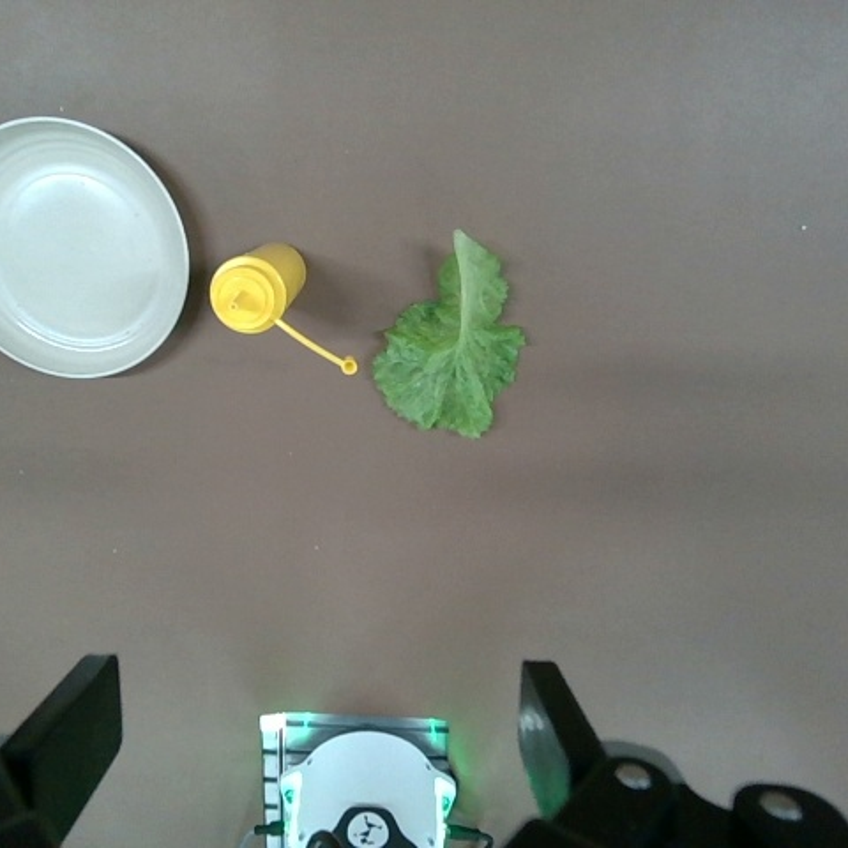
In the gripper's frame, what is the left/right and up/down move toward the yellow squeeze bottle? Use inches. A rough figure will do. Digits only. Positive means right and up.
[-2, 4]
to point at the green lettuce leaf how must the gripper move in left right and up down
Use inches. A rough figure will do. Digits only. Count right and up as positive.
[3, 3]
